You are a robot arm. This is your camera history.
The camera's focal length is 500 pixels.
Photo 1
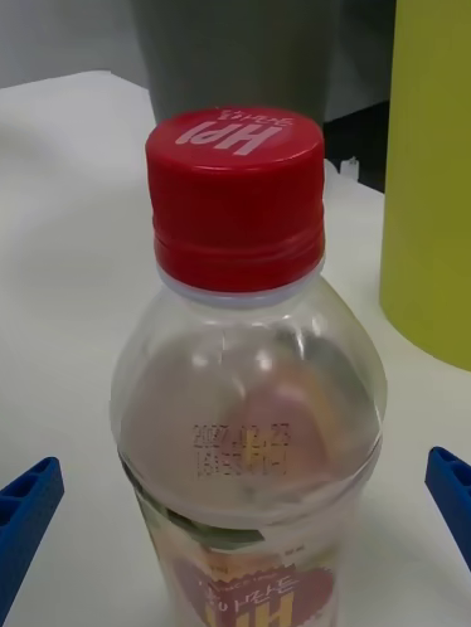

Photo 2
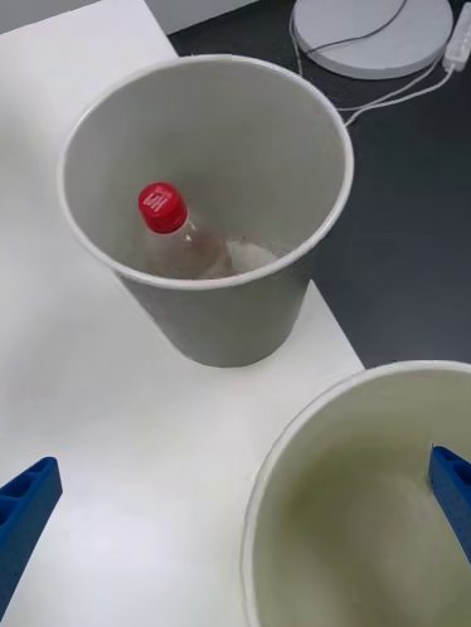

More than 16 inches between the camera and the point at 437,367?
Nope.
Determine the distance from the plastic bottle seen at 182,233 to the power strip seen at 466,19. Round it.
The distance of the plastic bottle seen at 182,233 from the power strip seen at 466,19 is about 81 inches.
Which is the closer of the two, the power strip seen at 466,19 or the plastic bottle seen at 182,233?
Between the power strip seen at 466,19 and the plastic bottle seen at 182,233, the one that comes first in depth is the plastic bottle.
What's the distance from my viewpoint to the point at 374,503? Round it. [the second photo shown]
The depth of the point at 374,503 is 18 inches.
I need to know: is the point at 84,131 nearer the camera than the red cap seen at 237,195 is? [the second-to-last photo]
Nope.
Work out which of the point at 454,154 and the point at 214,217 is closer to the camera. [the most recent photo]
Of the point at 454,154 and the point at 214,217, the lower depth value goes to the point at 214,217.
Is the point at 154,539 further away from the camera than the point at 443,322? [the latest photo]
Nope.
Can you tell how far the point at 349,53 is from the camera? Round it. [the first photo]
As far as I can tell, the point at 349,53 is 109 inches from the camera.
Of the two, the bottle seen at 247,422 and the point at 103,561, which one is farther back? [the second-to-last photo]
Comparing the point at 103,561 and the bottle seen at 247,422, the more distant object is the point at 103,561.
